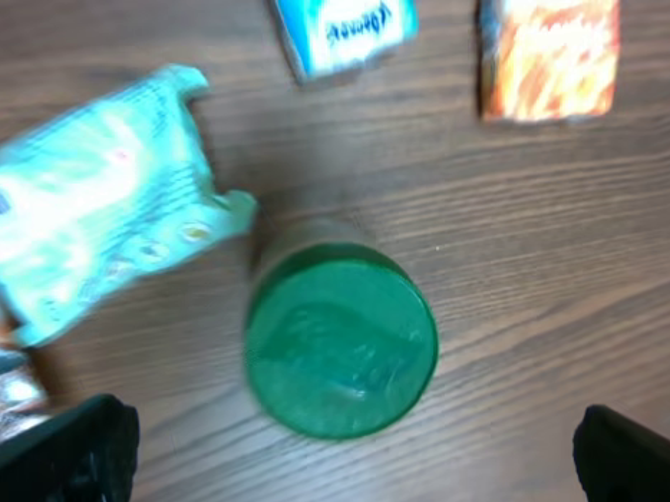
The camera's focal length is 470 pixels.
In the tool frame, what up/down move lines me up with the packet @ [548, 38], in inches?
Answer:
Up by 2.8 inches
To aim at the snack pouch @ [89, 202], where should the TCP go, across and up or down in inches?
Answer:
Left by 4.2 inches; up by 0.4 inches
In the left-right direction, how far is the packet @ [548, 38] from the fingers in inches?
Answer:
Right by 3.3 inches
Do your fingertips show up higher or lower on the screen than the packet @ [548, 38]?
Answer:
Lower
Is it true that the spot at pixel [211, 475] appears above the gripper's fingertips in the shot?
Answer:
No
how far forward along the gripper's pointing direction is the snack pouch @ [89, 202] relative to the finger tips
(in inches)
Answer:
~4.2 inches
